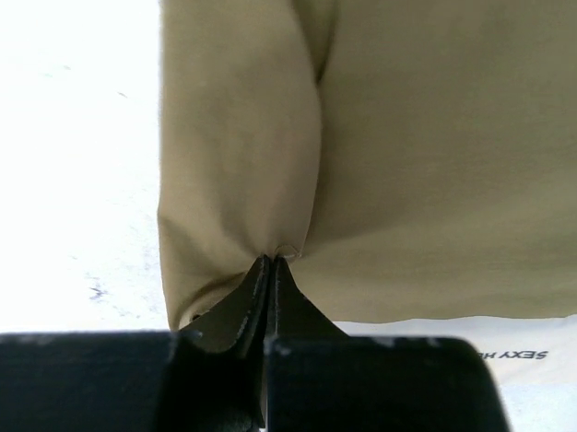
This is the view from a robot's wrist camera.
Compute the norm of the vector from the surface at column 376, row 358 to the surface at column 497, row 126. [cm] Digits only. 11.5
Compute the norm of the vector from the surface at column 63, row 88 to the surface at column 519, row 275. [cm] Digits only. 19.2
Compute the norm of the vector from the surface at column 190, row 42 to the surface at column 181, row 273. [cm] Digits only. 9.7
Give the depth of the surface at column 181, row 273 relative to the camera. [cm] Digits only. 16.3
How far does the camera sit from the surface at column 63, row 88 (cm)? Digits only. 11.8
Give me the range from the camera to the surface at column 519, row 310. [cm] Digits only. 17.1
